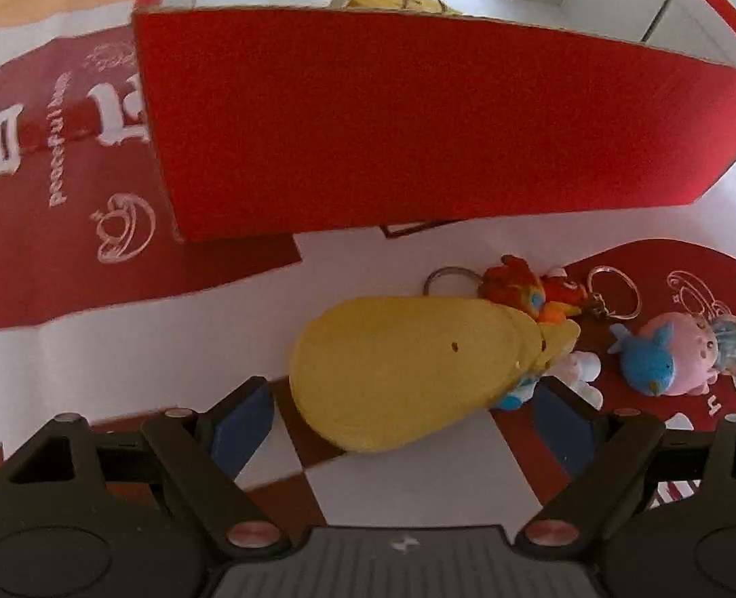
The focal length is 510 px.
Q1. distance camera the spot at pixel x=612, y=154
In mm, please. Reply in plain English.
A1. The camera is 187 millimetres from the spot at pixel x=612, y=154.

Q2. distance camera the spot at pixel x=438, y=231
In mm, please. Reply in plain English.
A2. The camera is 212 millimetres from the spot at pixel x=438, y=231.

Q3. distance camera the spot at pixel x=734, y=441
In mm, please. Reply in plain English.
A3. The camera is 76 millimetres from the spot at pixel x=734, y=441.

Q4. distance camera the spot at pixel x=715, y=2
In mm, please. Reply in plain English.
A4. The camera is 193 millimetres from the spot at pixel x=715, y=2.

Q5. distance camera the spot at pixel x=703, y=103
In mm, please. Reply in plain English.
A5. The camera is 160 millimetres from the spot at pixel x=703, y=103.

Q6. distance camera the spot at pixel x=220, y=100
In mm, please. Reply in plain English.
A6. The camera is 128 millimetres from the spot at pixel x=220, y=100.

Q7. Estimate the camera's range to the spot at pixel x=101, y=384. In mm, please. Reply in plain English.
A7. Looks like 153 millimetres.

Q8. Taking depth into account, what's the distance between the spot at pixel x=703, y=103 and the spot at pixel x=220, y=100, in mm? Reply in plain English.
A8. Roughly 180 millimetres in a straight line.

